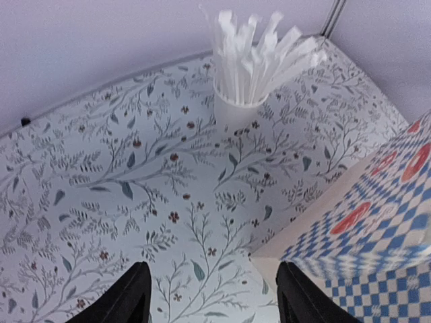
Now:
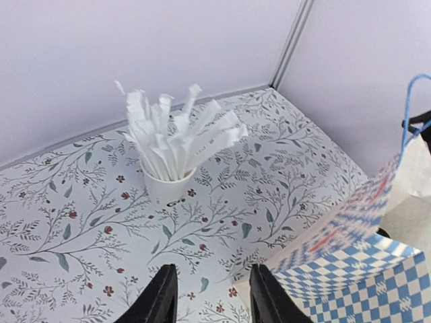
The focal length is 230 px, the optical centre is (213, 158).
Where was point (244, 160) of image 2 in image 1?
[302, 99]
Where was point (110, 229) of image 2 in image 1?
[176, 156]
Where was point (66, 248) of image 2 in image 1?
[130, 177]
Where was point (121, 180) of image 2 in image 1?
[186, 111]
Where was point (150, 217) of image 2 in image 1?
[216, 145]
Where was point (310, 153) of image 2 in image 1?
[362, 100]
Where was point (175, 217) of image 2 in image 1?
[240, 146]
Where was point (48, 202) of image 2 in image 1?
[109, 133]
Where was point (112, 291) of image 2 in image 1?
[177, 217]
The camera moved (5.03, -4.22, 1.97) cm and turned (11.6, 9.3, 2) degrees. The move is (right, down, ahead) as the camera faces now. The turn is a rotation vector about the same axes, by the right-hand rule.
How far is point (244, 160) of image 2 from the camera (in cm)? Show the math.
In image 1: (302, 99)
Lens distortion: too large to triangulate
Estimated depth ≈ 52.2 cm
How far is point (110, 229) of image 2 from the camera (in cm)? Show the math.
In image 1: (176, 156)
Lens distortion: too large to triangulate
Estimated depth ≈ 35.3 cm
